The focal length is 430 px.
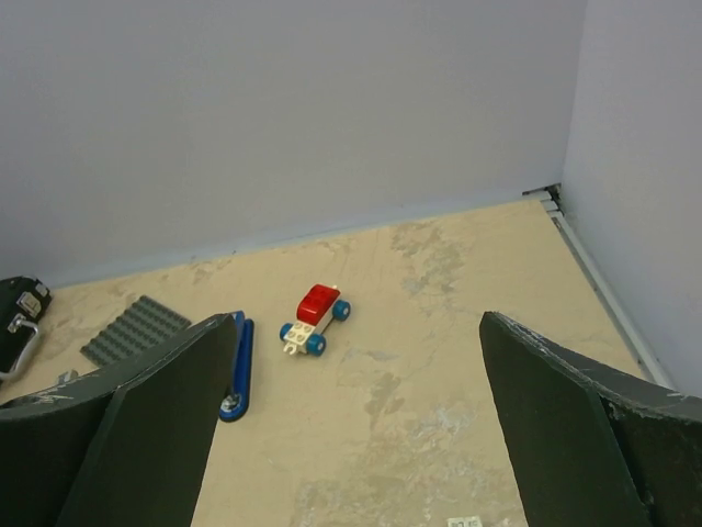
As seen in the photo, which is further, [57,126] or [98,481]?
[57,126]

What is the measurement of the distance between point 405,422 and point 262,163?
0.442 metres

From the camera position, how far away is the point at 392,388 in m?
0.517

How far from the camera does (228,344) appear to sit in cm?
14.5

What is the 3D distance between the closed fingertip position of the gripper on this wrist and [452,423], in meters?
0.370

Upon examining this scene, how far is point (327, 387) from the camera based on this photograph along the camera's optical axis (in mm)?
536

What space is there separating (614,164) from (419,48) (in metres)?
0.294

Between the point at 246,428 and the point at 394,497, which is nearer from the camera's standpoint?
the point at 394,497

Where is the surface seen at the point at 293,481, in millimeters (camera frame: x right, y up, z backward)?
(-71, -227, -462)

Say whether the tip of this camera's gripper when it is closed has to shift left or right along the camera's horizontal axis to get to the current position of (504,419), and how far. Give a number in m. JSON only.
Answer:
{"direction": "right", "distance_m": 0.044}

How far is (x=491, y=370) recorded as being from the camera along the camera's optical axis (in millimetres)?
138

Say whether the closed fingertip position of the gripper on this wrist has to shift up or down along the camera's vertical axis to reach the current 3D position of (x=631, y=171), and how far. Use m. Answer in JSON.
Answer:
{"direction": "up", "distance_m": 0.135}

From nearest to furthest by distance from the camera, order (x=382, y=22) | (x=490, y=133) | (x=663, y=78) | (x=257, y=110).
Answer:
1. (x=663, y=78)
2. (x=382, y=22)
3. (x=257, y=110)
4. (x=490, y=133)

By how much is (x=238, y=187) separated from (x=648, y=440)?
70.9 cm

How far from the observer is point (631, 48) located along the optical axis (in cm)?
47.2

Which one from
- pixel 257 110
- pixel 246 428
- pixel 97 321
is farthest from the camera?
pixel 97 321

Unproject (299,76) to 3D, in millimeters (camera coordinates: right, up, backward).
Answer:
(-82, 267, -592)

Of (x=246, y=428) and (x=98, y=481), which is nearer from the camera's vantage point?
(x=98, y=481)

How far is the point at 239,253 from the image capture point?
30.19 inches

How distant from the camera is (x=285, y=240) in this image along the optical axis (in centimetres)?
76.5

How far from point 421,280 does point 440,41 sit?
32.5 cm

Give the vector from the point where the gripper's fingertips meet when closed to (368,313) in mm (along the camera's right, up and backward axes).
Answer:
(13, -43, -457)

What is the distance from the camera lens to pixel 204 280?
2.404 ft

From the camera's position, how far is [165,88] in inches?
23.41

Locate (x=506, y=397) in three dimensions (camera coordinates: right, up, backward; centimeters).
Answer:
(4.2, -3.7, -12.3)

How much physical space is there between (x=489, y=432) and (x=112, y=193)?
672mm

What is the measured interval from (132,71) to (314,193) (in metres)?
0.308
